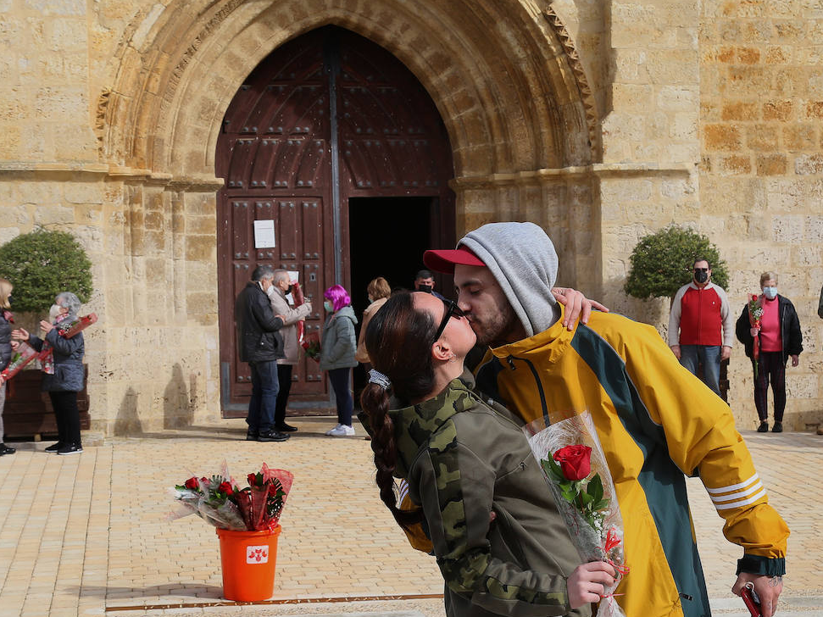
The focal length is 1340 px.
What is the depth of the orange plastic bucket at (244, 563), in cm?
591.0
